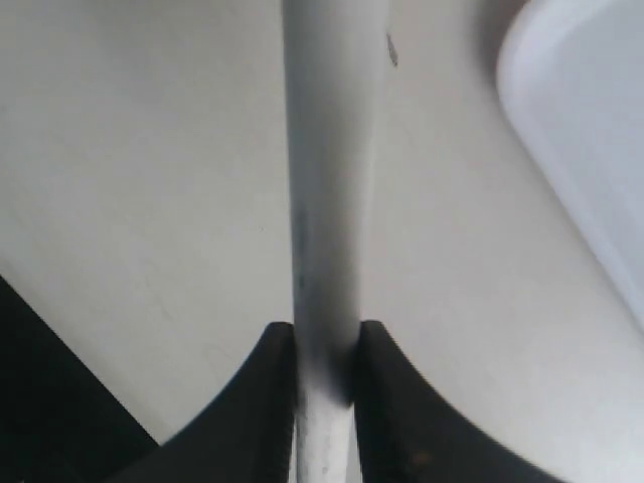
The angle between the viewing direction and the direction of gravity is 25 degrees.
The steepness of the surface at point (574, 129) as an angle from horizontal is 2 degrees.
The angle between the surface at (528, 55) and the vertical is 60 degrees.
